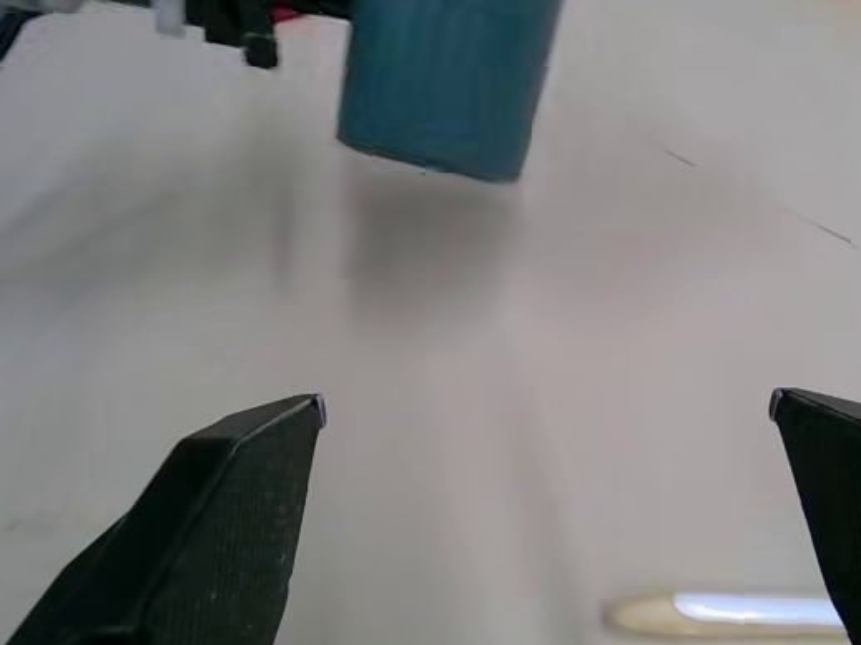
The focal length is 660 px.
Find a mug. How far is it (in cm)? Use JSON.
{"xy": [451, 60], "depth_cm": 20.6}
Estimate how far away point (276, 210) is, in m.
0.341
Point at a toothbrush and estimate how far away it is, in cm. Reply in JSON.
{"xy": [732, 614], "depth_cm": 19.1}
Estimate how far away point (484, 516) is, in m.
0.224
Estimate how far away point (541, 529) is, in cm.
21.9
